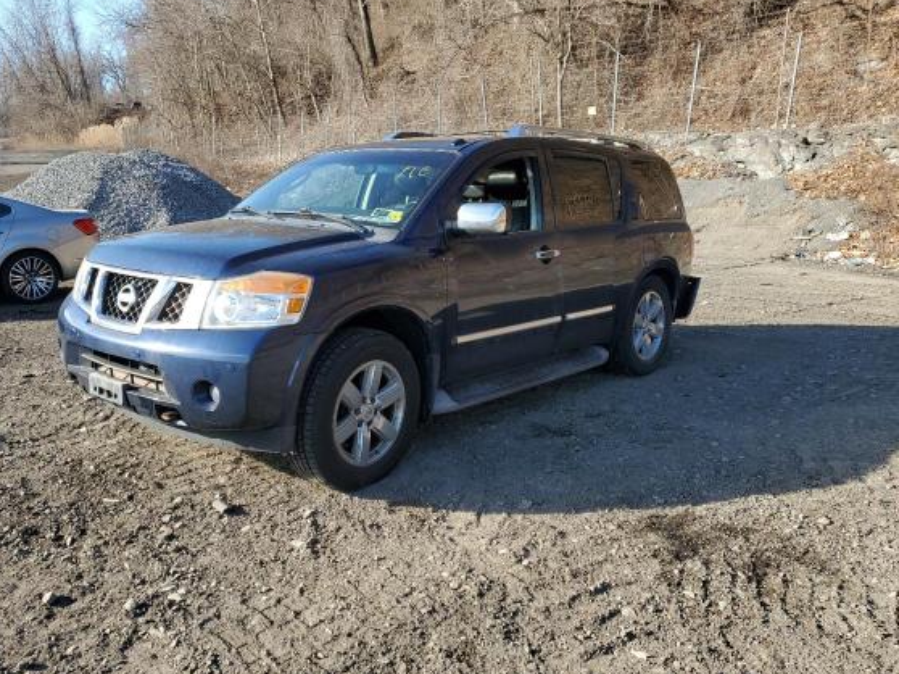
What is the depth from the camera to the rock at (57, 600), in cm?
330.1
